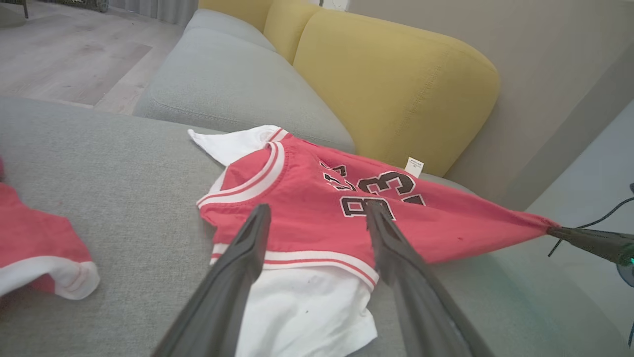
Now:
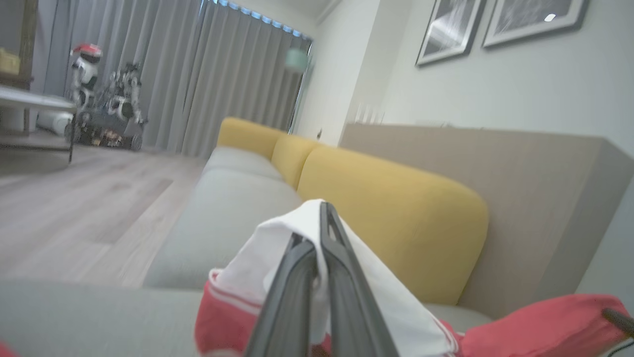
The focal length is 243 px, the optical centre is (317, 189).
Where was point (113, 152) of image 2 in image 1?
[76, 11]
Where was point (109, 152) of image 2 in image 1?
[71, 11]
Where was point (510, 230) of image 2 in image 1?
[516, 108]
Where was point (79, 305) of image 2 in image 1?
[55, 110]
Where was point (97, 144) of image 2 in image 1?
[55, 0]
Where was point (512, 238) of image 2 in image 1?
[515, 117]
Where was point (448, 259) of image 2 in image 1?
[445, 131]
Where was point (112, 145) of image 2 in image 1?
[72, 1]
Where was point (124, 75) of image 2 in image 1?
out of view
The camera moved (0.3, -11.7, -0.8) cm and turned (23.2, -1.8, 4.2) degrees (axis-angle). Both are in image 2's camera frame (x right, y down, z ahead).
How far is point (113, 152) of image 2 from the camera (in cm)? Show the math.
Same point in image 1: (76, 11)
Lens distortion: too large to triangulate
Estimated depth ≈ 240.4 cm
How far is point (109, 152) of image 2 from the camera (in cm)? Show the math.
Same point in image 1: (71, 11)
Lens distortion: too large to triangulate
Estimated depth ≈ 236.4 cm
